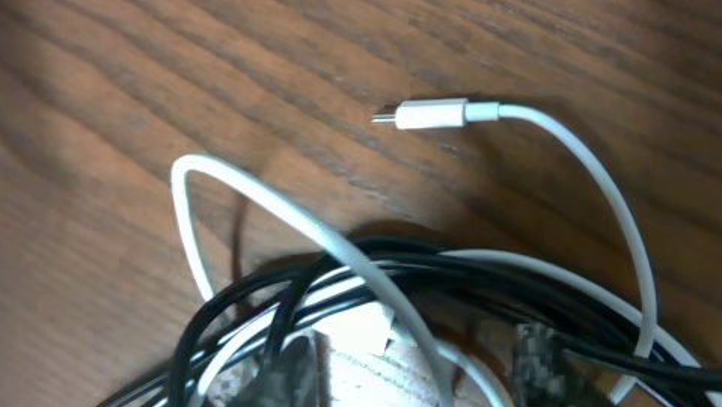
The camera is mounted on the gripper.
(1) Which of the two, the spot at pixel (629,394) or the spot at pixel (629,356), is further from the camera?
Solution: It's the spot at pixel (629,356).
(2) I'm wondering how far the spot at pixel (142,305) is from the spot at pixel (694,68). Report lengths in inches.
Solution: Just about 6 inches.
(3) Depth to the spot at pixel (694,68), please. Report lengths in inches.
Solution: Depth: 4 inches.
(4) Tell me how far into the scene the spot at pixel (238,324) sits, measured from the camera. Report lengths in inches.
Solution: I'd estimate 5 inches.
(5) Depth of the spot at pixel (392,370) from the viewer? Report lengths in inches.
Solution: It's roughly 5 inches from the lens.
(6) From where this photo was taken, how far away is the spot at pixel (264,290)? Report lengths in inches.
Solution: It's 5 inches away.
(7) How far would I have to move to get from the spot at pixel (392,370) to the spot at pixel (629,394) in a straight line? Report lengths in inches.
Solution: Best guess: 3 inches.
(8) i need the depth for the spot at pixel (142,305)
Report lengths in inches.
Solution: Estimated at 6 inches.
